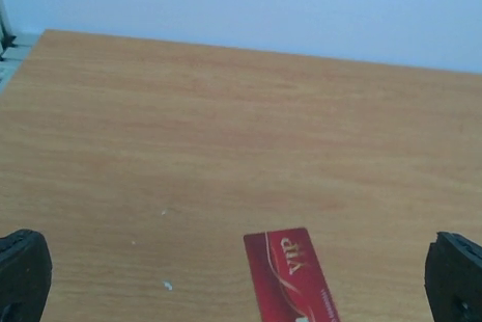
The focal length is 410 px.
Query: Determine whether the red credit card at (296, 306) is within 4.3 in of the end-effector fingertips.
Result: no
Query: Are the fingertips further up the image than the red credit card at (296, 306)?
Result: yes
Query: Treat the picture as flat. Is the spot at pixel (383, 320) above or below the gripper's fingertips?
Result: below
